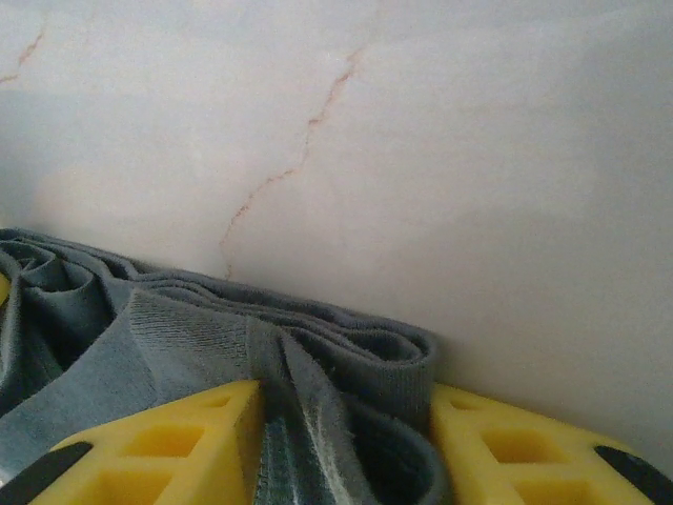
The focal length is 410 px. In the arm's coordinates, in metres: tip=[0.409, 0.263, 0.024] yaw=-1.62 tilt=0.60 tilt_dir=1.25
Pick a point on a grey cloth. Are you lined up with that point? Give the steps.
Grey cloth: pixel (349, 449)
Where the gripper would land if lowered straight down: (340, 400)
Error right in the picture ≈ 0.014 m
Error up in the picture ≈ 0.008 m (as if seen from straight overhead; perspective puts the point's pixel below the landing spot)
Picture right, in the arm's axes = (cos(yaw), sin(yaw)) = (cos(-1.62), sin(-1.62)) = (-0.049, -0.999)
Picture up, in the arm's axes = (-sin(yaw), cos(yaw)) = (0.999, -0.049)
Move = error right × picture right + error up × picture up = 0.014 × (-0.049, -0.999) + 0.008 × (0.999, -0.049) = (0.007, -0.014) m
Target = tip + move = (0.409, 0.263) + (0.007, -0.014) = (0.416, 0.249) m
Distance to move = √(0.007² + (-0.014)²) = 0.016 m
Lined up (within 0.02 m)? 0.016 < 0.02, so yes
